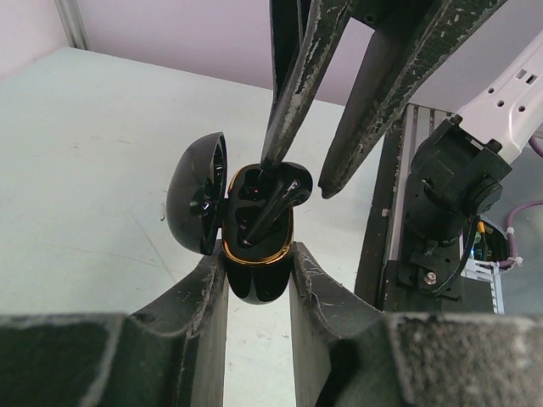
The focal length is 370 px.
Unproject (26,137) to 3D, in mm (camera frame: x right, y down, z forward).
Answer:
(-383, -103, 563)

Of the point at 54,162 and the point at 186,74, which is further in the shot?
the point at 186,74

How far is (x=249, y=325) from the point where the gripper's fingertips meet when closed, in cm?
25.1

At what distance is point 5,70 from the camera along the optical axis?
68.4cm

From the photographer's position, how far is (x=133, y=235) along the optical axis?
446 mm

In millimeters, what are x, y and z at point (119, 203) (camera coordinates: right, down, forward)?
(-202, 0, 481)

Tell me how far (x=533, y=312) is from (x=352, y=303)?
0.43 meters

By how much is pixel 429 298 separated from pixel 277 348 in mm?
179

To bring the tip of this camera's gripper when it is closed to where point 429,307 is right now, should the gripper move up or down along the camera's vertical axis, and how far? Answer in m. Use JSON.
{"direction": "down", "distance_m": 0.095}

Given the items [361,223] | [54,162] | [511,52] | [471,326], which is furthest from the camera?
[511,52]

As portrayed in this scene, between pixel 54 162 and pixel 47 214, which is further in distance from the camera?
pixel 54 162

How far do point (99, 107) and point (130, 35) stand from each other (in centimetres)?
23.7

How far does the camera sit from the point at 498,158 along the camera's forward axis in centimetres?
34.6

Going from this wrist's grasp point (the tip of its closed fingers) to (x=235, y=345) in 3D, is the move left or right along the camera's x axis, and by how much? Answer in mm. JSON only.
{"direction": "left", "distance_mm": 32}

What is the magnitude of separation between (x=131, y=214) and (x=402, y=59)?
429 mm

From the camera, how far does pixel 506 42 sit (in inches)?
22.66

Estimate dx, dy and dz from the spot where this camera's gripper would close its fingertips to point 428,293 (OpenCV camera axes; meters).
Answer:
(0.177, 0.082, 0.254)

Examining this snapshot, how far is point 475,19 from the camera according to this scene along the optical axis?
9.5 centimetres

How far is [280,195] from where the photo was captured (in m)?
0.12

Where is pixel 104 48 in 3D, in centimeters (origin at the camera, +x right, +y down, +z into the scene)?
(-37.7, -35.0, 81.6)

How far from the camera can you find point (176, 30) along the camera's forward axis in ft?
2.40

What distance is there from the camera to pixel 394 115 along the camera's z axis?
10.8 centimetres

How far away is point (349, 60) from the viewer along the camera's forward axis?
672 millimetres

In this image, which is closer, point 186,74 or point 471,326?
point 471,326

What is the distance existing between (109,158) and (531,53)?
1.745 feet

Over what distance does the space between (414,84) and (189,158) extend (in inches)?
2.79

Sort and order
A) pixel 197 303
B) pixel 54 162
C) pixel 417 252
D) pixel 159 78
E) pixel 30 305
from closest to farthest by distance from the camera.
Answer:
pixel 197 303
pixel 30 305
pixel 417 252
pixel 54 162
pixel 159 78
